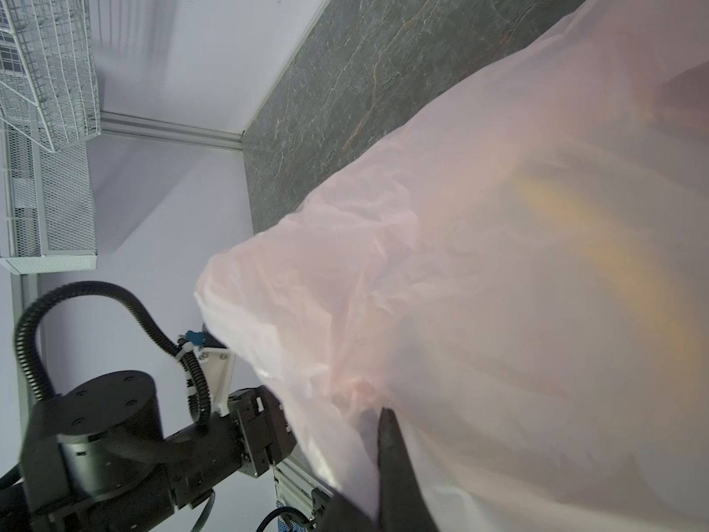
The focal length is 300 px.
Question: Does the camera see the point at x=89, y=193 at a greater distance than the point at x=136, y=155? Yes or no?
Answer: no

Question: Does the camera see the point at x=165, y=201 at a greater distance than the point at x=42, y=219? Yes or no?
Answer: yes

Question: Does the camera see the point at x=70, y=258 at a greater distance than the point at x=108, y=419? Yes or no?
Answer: yes

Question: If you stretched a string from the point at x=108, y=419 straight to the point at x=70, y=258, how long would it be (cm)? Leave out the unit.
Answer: 45.2

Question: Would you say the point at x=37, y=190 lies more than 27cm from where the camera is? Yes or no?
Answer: yes

